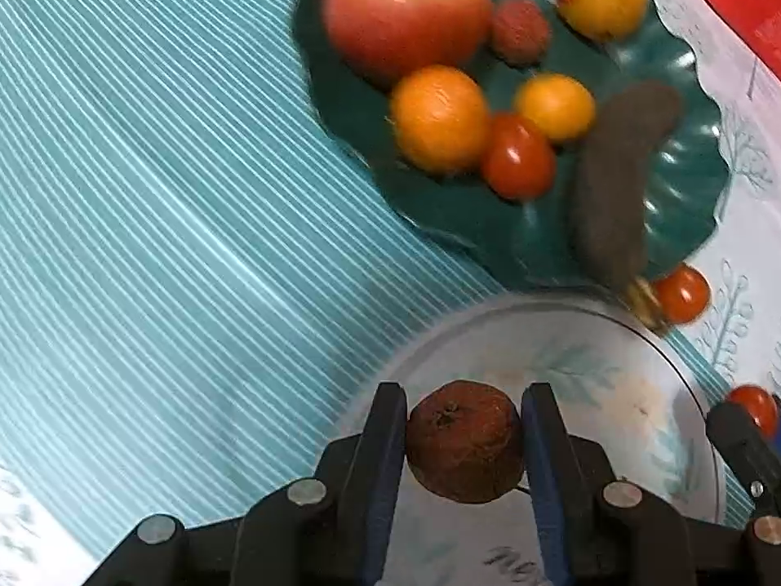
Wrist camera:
Which way could the yellow fruit at (556, 104) slide in the image and risk hitting the orange at (438, 104), left or right?
Left.
Suppose the brown fruit at (465, 432) and the yellow fruit at (556, 104) were shifted, keeping their distances from the camera, so it looked straight through both. Which would be at the back, the brown fruit at (465, 432) or the yellow fruit at (556, 104)?
The yellow fruit.
If a vertical line is drawn on the image halfway between the orange at (438, 104) and the yellow fruit at (556, 104), is the yellow fruit at (556, 104) to its left or right?
Right.
If the image were rotated a full 360 degrees, which side would the dark green plate at (524, 245) be on, left or right?
Right.
